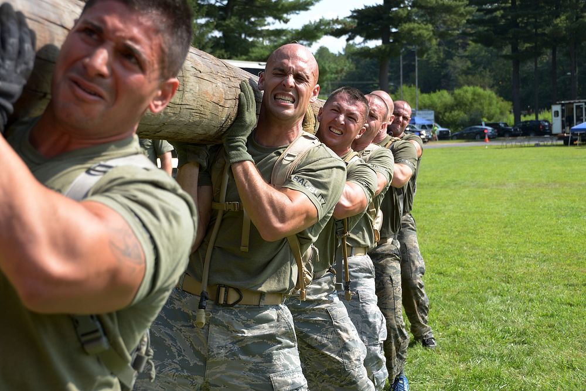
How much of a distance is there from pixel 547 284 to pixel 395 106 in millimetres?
3317

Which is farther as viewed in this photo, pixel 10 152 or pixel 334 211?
pixel 334 211

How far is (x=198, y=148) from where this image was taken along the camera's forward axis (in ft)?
11.2

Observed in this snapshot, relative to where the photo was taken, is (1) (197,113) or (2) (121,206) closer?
(2) (121,206)

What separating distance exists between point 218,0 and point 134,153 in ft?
105

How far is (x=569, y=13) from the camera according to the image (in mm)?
55750

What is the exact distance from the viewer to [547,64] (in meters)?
72.9

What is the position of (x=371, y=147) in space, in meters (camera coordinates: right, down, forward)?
(0.65, -0.40, 5.66)

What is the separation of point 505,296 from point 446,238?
407 centimetres

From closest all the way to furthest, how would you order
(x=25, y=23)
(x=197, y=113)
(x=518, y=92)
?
(x=25, y=23) < (x=197, y=113) < (x=518, y=92)

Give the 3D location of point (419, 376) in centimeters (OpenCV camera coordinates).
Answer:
(111, 158, 598)

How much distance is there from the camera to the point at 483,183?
21.4 m

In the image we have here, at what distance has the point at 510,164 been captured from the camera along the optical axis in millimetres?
28203

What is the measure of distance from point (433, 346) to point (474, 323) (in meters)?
0.88

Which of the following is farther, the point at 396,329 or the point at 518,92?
the point at 518,92

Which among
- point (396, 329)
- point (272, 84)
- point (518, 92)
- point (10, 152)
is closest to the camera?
point (10, 152)

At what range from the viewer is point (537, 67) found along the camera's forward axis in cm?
6269

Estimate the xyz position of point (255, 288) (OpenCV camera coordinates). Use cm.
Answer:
(-18, 46, 335)

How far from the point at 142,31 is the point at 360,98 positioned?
3.20 m

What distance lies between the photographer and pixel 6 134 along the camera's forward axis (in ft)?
6.06

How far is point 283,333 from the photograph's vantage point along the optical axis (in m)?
3.42

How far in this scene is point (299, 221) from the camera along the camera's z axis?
3252 millimetres

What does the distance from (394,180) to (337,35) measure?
40.7 meters
